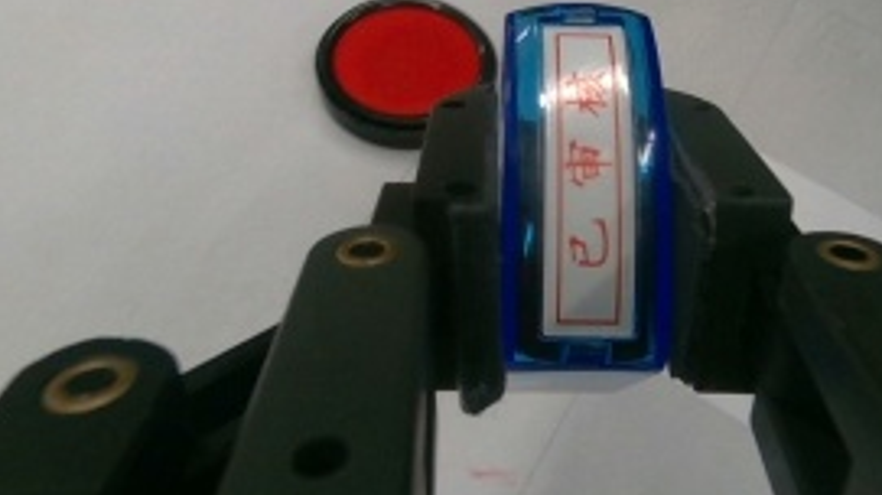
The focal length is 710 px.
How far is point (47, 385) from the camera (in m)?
0.06
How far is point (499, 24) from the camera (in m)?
0.30
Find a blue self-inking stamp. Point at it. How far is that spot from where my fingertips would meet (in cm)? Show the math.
Where the fingertips would meet: pixel (551, 184), depth ≈ 10.8 cm
Blue self-inking stamp: pixel (584, 138), depth ≈ 10.1 cm
Ahead = object depth - fingertip depth = 10.1 - 10.8 = -0.7 cm
Right of the fingertips ≈ 0.4 cm
Down from the fingertips ≈ -0.6 cm
Straight-line distance = sqrt(ahead^2 + right^2 + down^2) = sqrt((-0.7)^2 + 0.4^2 + (-0.6)^2) = 1.0 cm
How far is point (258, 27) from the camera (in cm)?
28.5
